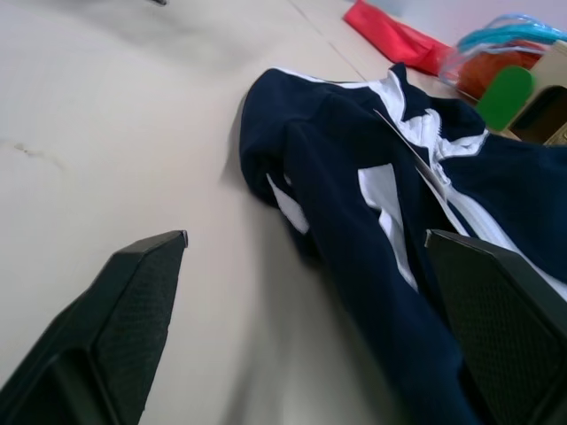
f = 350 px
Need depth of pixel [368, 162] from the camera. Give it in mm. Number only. 209
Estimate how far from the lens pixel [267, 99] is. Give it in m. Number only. 0.237
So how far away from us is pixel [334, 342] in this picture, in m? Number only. 0.156
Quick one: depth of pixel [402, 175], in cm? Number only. 20.3
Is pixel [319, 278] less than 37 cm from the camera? yes
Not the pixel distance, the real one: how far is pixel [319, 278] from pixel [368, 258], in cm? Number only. 4.7
